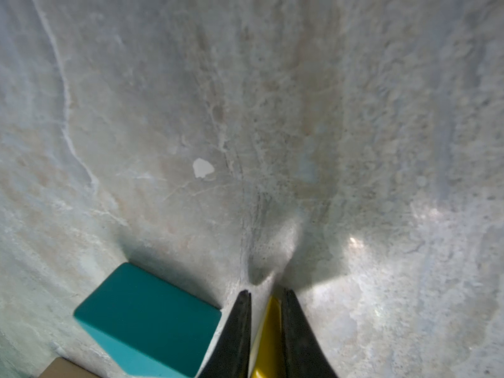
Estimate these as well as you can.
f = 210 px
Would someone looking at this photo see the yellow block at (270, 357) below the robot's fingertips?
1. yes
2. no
1
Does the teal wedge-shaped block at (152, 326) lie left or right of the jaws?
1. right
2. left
2
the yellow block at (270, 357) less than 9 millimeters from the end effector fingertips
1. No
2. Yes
1
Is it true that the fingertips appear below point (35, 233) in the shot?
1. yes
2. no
1
